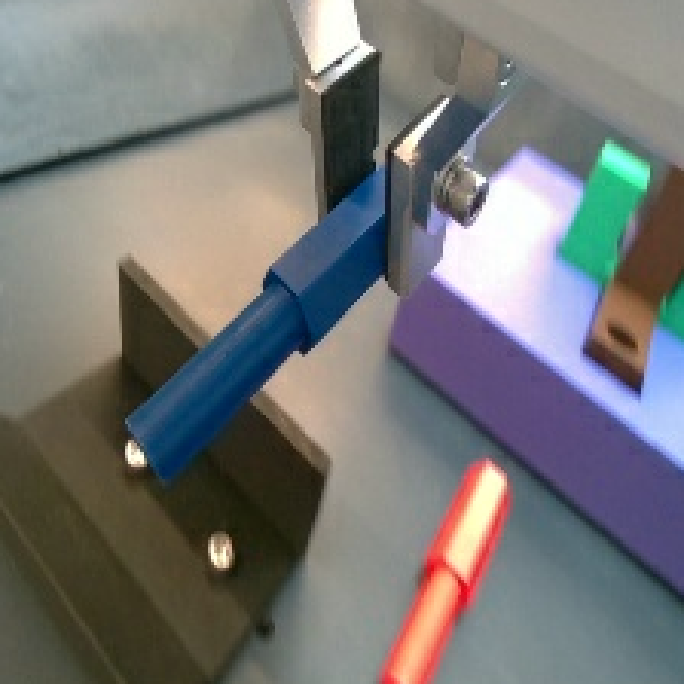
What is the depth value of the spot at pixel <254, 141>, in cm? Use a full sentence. The spot at pixel <254, 141> is at a depth of 42.6 cm.
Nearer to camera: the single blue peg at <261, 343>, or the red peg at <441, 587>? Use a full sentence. Of the single blue peg at <261, 343> and the red peg at <441, 587>, the lower depth value goes to the single blue peg.
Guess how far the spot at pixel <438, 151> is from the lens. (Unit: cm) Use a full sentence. The range from the camera to the spot at pixel <438, 151> is 11.9 cm.
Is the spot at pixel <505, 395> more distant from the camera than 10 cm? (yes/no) yes
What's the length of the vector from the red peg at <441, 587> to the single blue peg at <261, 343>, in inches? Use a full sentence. The Euclidean distance from the red peg at <441, 587> to the single blue peg at <261, 343> measures 4.9 in.
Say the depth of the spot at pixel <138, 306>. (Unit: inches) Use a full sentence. Along the camera's viewing axis, the spot at pixel <138, 306> is 8.5 in out.
